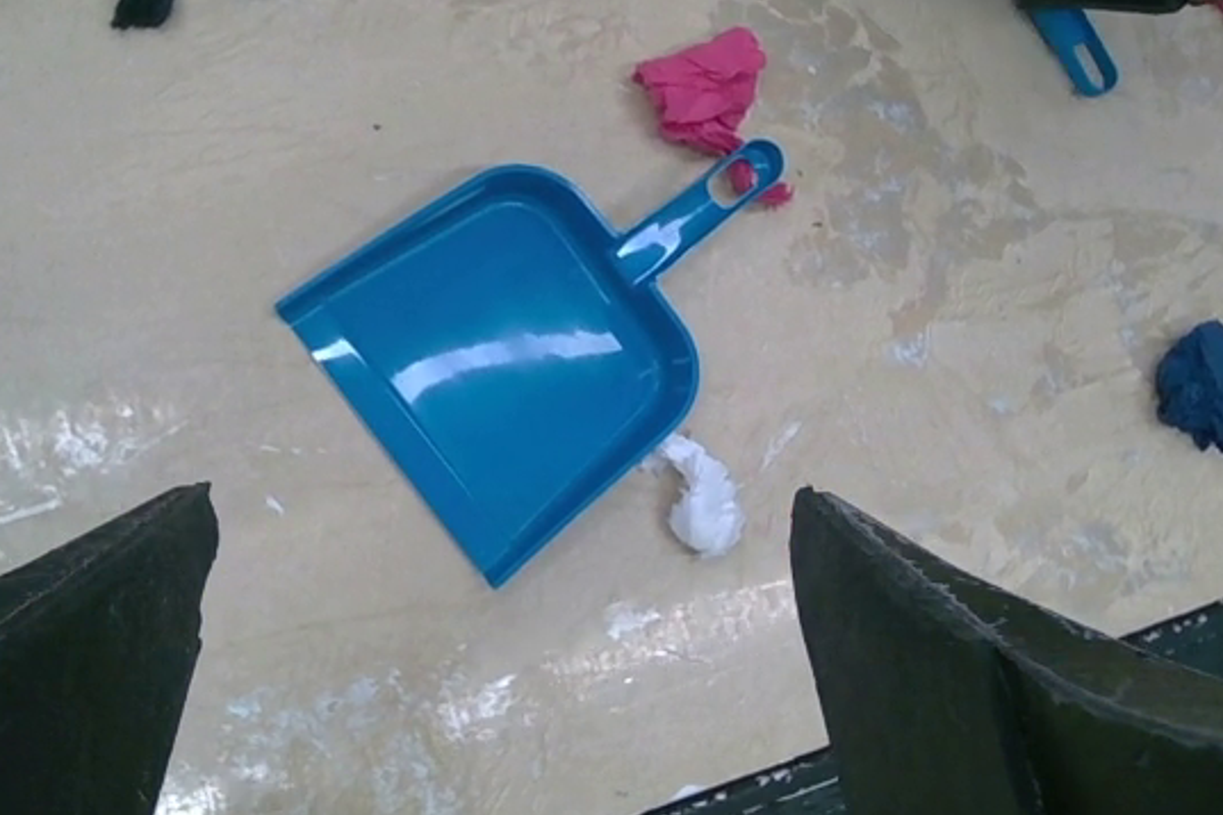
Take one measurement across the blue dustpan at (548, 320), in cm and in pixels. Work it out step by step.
True size ≈ 18.3 cm
Endpoints: (386, 447), (772, 146)
Size in the image = √((772 - 386)² + (447 - 146)²) = 489 px
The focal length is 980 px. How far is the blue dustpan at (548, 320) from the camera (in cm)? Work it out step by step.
Distance = focal length · true size / size in the image = 980 · 18.3 / 489 = 36.7 cm
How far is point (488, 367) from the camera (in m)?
0.361
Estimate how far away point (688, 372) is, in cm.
36.1
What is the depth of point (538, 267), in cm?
36.9
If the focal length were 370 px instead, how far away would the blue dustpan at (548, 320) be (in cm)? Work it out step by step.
Distance = focal length · true size / size in the image = 370 · 18.3 / 489 = 13.8 cm
